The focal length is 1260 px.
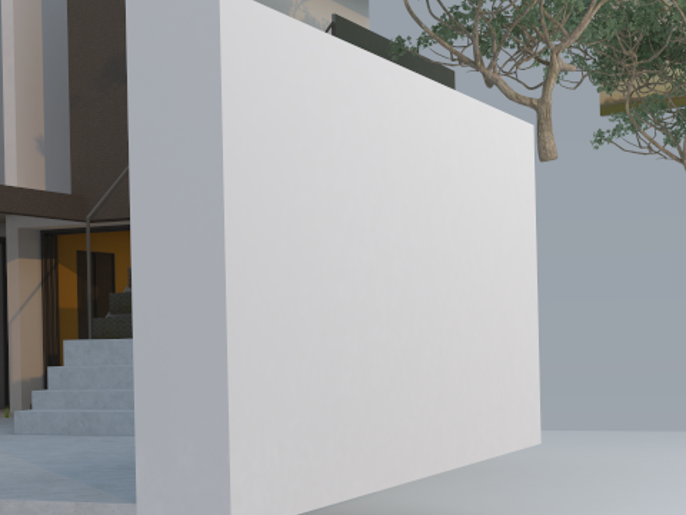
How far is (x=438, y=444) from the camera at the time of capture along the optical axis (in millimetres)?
7478

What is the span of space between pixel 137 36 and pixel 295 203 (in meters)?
1.03

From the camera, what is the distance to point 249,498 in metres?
5.60

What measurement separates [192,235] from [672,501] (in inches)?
246

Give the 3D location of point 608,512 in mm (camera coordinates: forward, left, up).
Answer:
(9876, -2117, -2044)

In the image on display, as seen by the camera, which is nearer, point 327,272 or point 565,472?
point 327,272

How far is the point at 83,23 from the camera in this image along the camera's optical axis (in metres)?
13.7

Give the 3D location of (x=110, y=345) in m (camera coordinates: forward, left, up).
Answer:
(10.57, 1.88, -0.73)

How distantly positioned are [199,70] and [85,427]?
195 inches

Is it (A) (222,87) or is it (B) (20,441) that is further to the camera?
(B) (20,441)

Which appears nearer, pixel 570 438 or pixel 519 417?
pixel 519 417

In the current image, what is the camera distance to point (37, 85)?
48.7 feet

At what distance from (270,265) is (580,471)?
25.6 ft

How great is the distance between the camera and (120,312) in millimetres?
11257

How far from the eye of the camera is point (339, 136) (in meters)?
6.53

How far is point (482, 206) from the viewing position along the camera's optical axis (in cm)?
830

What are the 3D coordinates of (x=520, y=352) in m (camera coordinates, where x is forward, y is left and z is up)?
(8.87, -1.26, -0.67)

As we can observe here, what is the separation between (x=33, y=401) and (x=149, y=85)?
5297 millimetres

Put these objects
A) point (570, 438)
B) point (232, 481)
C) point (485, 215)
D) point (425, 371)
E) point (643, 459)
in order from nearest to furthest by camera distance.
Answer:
point (232, 481), point (425, 371), point (485, 215), point (643, 459), point (570, 438)

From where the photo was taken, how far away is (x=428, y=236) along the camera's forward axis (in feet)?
24.5

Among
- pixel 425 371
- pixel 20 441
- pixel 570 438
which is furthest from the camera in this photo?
pixel 570 438

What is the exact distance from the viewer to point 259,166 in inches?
229

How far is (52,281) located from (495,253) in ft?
25.1
